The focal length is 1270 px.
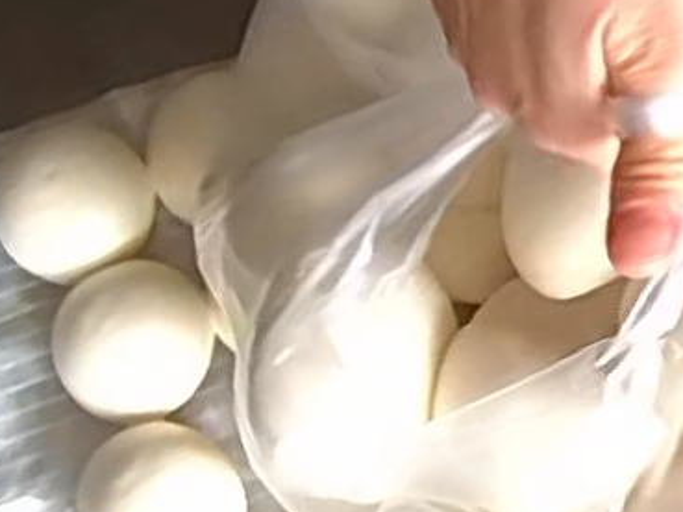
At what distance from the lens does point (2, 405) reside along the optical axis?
28.41 inches

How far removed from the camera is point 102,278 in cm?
70.0

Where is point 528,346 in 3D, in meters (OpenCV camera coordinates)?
(0.063, 0.031, 0.433)

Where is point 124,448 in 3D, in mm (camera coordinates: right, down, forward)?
(-117, 104, 683)

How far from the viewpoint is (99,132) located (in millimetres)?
720

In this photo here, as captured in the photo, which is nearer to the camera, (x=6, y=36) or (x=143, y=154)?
(x=143, y=154)

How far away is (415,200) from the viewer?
409 mm

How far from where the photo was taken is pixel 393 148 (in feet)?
1.449

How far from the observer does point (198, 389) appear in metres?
0.724

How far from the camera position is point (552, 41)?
301mm

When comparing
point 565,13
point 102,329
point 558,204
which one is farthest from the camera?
point 102,329

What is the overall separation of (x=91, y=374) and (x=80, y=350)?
0.015m

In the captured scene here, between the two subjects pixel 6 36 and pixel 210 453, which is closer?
pixel 210 453

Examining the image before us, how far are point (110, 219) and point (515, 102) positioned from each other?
41.4cm

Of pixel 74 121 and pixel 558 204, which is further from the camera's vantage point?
pixel 74 121

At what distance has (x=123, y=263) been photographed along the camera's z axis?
2.324ft

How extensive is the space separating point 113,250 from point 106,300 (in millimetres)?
36

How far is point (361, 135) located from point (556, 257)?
0.087 m

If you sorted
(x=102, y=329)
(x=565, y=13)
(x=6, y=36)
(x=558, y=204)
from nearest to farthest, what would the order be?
(x=565, y=13)
(x=558, y=204)
(x=102, y=329)
(x=6, y=36)

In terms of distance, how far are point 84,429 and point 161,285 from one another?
9.8 centimetres

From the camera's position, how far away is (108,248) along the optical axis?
0.708 m

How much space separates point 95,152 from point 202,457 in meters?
0.180

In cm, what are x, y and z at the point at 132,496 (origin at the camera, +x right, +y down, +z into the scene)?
(-11.0, 12.6, 66.0)
